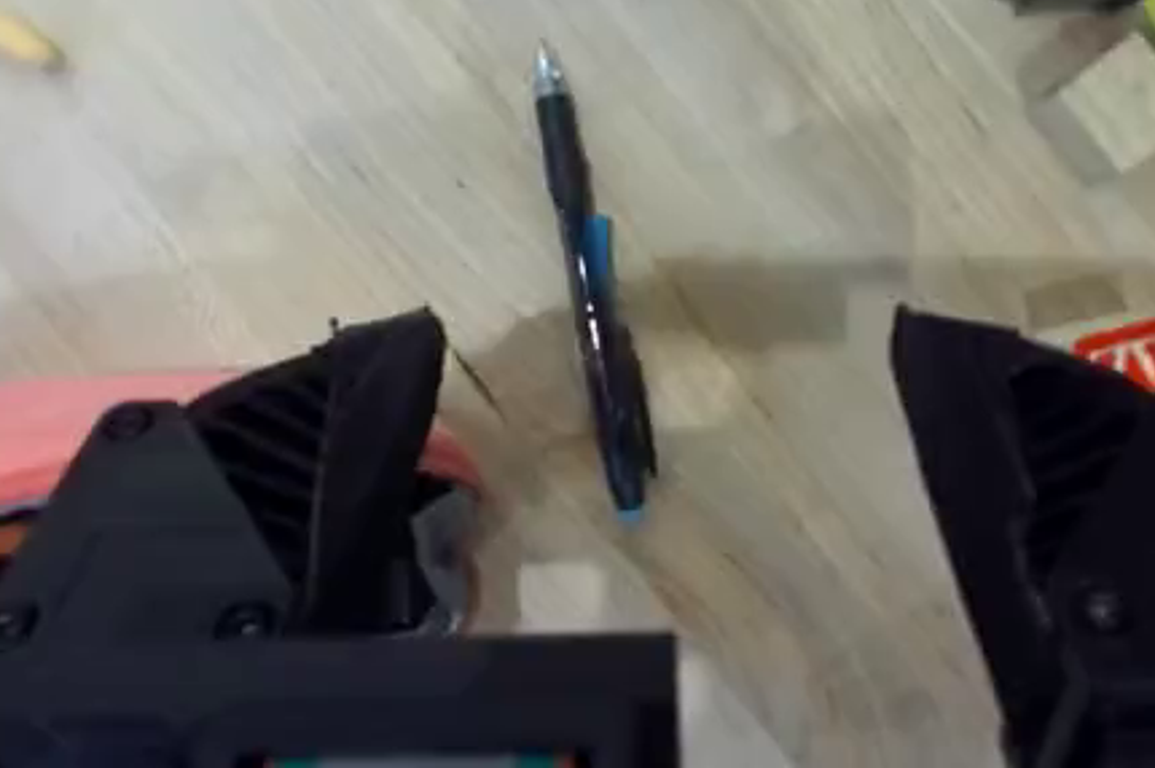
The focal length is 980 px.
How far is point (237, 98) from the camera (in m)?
0.307
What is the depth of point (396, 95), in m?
0.307
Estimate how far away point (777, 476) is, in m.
0.302
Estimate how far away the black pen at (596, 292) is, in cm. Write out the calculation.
True span ~ 14.7 cm
Endpoints: (547, 43), (641, 515)
Apparent span = sqrt((641 - 547)**2 + (515 - 43)**2) = 481 px
Distance = focal length * true span / apparent span = 980 * 14.7 / 481 = 30.0 cm
